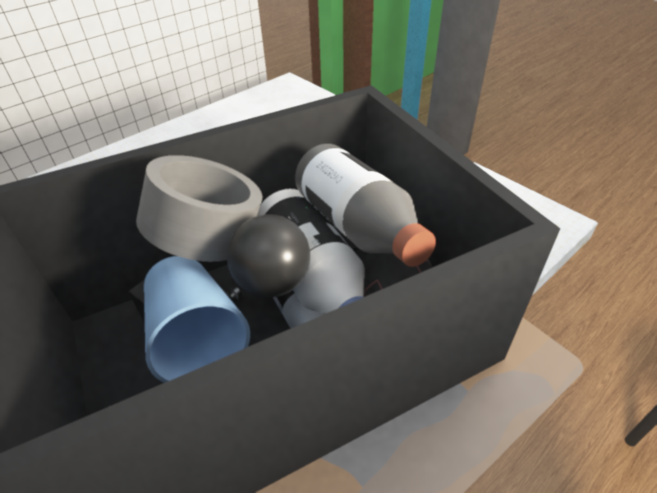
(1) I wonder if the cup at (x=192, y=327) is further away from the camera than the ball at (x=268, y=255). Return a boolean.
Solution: True
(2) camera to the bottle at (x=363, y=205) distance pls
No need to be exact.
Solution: About 37 centimetres
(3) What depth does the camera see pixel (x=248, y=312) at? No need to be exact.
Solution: About 50 centimetres
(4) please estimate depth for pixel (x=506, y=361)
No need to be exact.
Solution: About 45 centimetres
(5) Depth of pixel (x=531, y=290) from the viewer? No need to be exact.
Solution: About 38 centimetres
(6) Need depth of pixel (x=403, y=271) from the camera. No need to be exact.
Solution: About 42 centimetres
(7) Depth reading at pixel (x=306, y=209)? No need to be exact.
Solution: About 45 centimetres
